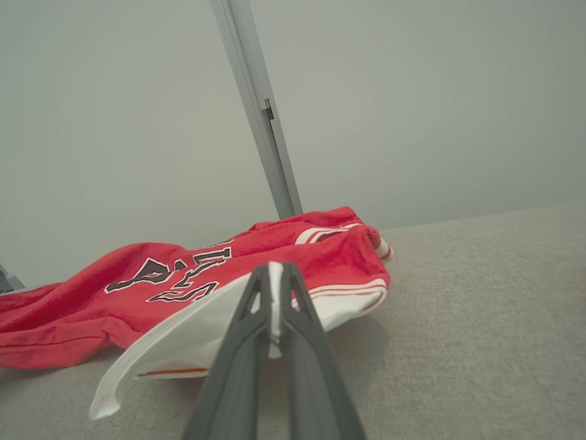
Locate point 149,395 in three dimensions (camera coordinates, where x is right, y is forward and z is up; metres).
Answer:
(-0.099, 0.190, -0.120)

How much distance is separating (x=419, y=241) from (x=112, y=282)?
0.337 metres

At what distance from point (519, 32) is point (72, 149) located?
0.878m

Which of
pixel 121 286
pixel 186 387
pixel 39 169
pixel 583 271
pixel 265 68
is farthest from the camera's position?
pixel 39 169

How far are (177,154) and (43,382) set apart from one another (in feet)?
1.677

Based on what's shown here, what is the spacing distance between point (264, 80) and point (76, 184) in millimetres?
547

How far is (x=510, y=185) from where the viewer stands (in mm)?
560

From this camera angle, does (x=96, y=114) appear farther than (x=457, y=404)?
Yes

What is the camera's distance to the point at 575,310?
184 millimetres

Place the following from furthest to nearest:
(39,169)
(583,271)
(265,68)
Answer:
1. (39,169)
2. (265,68)
3. (583,271)

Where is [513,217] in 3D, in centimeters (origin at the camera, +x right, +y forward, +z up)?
(21.1, 30.6, 0.2)

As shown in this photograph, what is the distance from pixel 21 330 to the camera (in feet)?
0.821

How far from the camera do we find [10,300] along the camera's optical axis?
0.276m

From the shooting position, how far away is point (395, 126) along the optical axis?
1.790 ft

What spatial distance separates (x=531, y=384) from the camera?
0.495ft

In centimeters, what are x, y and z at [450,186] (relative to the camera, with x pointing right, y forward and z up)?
(28.3, 57.8, 6.1)

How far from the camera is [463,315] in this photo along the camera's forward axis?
0.200m

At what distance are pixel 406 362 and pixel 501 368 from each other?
0.048 m

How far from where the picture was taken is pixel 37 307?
10.44 inches

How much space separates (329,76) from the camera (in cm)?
52.7

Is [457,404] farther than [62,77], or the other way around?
[62,77]

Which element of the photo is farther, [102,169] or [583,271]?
[102,169]

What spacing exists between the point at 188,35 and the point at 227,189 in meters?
0.292
